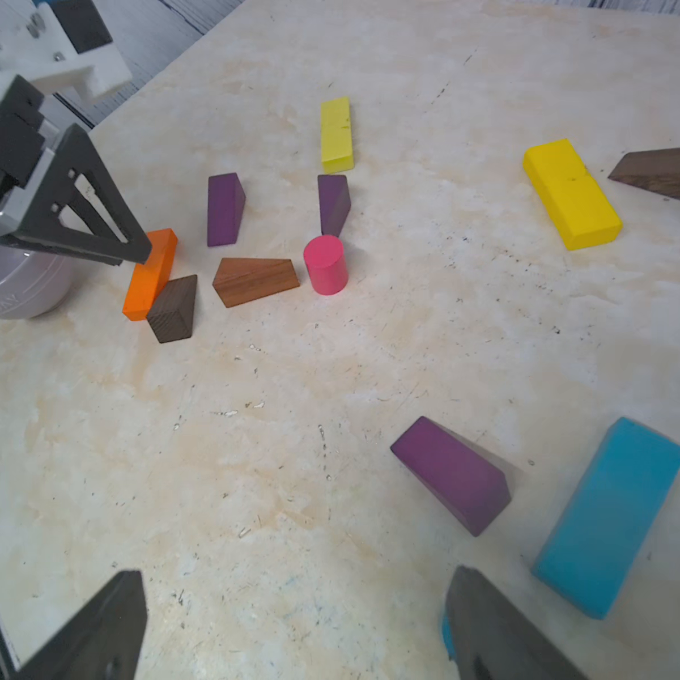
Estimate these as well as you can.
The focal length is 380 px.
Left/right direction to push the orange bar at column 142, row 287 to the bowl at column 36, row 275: left.
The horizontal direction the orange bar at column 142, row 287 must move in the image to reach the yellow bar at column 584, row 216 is right.
